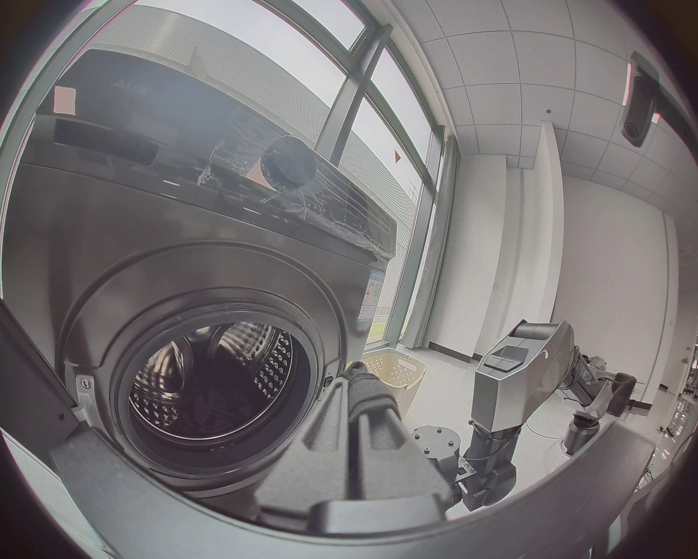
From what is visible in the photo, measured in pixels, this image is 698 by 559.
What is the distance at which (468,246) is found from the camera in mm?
2081

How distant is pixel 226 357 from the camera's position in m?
0.413

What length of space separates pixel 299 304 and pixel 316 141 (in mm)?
1025

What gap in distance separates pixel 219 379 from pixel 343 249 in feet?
1.339

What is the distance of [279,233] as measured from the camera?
201 mm

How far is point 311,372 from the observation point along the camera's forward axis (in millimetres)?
308

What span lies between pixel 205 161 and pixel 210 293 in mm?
125

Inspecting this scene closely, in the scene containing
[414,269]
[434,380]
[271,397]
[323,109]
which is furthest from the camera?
[414,269]

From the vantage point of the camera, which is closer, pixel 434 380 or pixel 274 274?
pixel 274 274

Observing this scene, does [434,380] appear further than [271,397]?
Yes

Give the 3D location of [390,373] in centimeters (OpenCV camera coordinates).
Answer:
(23.2, 52.0, 96.2)

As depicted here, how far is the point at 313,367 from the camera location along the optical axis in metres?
0.309

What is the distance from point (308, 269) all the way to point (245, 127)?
18.1cm

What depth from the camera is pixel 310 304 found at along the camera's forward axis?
0.891 feet

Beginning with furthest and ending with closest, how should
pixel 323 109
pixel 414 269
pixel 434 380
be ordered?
pixel 414 269
pixel 434 380
pixel 323 109

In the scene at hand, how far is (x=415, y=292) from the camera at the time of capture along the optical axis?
209.2 cm

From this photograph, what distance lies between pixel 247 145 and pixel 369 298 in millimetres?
323

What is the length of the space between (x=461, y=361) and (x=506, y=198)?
2.224 metres

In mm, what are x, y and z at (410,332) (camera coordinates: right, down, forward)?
(718, 609, 2084)

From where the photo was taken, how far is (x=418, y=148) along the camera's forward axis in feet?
5.649

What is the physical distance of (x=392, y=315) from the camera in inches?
81.00

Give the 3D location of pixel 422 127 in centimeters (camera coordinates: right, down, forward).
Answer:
(85.3, -175.2, 171.9)

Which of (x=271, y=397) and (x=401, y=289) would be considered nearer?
(x=271, y=397)
